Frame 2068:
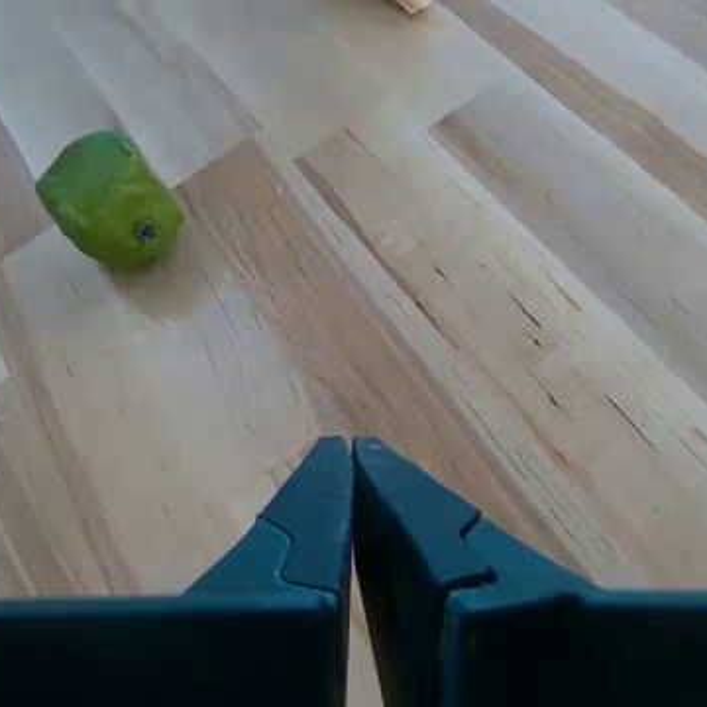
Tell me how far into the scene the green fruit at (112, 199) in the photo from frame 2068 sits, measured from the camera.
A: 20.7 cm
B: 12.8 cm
A
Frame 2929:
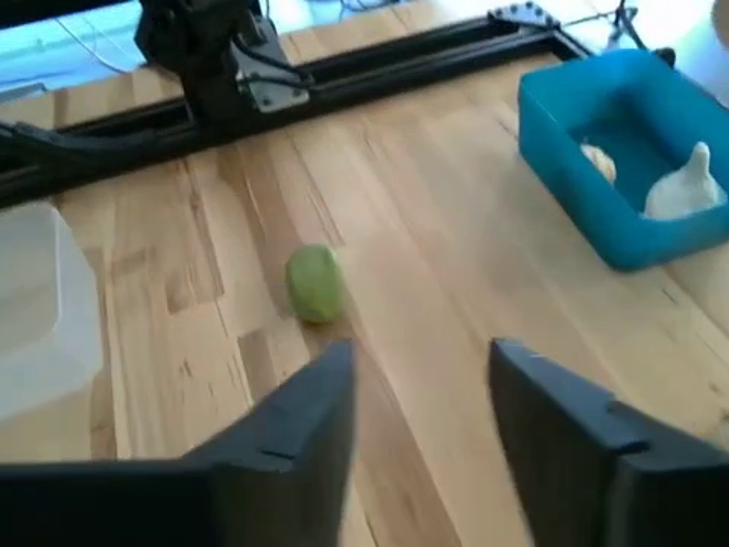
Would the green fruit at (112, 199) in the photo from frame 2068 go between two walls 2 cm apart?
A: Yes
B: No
B
